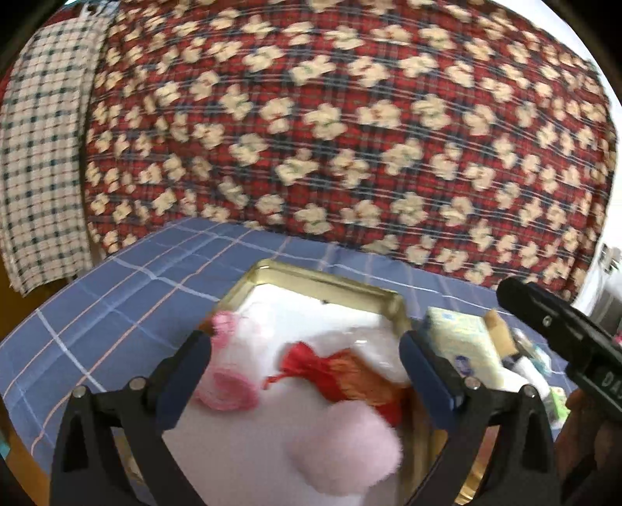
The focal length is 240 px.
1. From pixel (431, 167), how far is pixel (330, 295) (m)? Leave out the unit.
0.32
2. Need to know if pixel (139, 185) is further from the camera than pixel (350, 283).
yes
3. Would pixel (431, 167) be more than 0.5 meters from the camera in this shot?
no
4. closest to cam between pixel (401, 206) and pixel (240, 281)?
pixel (240, 281)
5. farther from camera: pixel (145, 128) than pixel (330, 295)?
yes
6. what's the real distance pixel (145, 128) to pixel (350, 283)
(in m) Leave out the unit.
0.66
